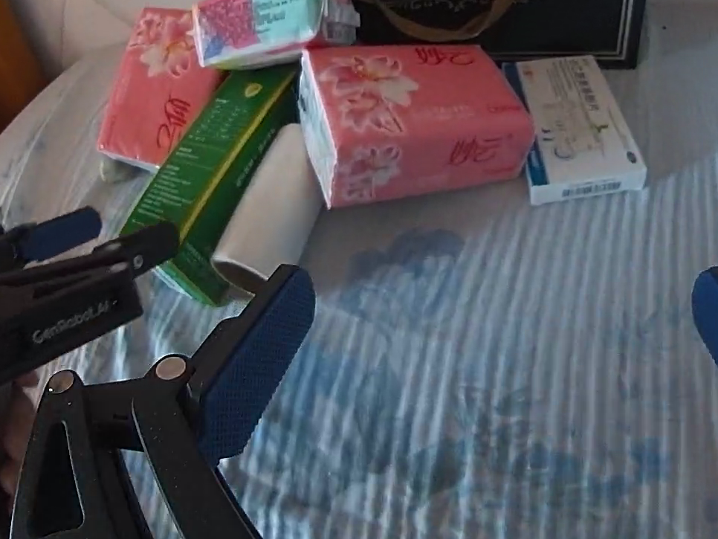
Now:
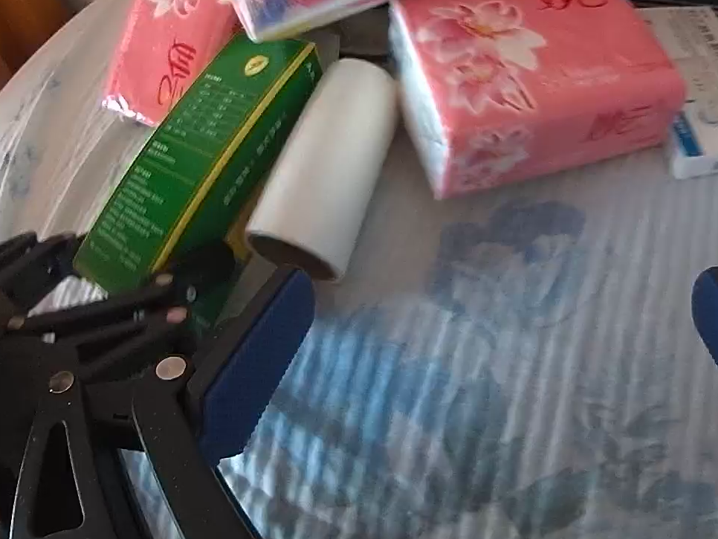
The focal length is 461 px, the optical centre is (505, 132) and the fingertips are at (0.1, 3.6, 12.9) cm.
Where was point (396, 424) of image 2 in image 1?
[318, 403]
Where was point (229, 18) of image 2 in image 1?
[213, 76]
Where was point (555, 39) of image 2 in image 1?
[426, 85]
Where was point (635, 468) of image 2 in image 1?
[505, 440]
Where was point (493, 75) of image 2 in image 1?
[374, 107]
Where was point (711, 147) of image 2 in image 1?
[558, 178]
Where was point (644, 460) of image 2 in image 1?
[513, 433]
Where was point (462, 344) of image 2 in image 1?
[367, 341]
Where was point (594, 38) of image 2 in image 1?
[459, 86]
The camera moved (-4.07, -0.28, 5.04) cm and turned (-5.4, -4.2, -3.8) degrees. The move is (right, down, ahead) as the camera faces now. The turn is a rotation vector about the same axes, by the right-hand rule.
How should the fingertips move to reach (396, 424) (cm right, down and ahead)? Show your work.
Match in image 1: (318, 403)
Lens distortion: too large to triangulate
Depth by eye ≈ 13.7 cm
Right of the camera ≈ -3.9 cm
Down from the camera ≈ 10.4 cm
From the fingertips = (right, down, depth) - fingertips = (-3.9, 10.4, 13.7) - (0.1, 3.6, 12.9) = (-4.0, 6.8, 0.8) cm
If I closed now, would that point be between the fingertips? no
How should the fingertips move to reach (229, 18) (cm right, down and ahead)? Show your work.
Match in image 1: (213, 76)
Lens distortion: too large to triangulate
Depth by eye ≈ 19.6 cm
Right of the camera ≈ -13.9 cm
Down from the camera ≈ -5.8 cm
From the fingertips = (right, down, depth) - fingertips = (-13.9, -5.8, 19.6) - (0.1, 3.6, 12.9) = (-14.0, -9.4, 6.7) cm
If I closed now, would that point be between the fingertips? no
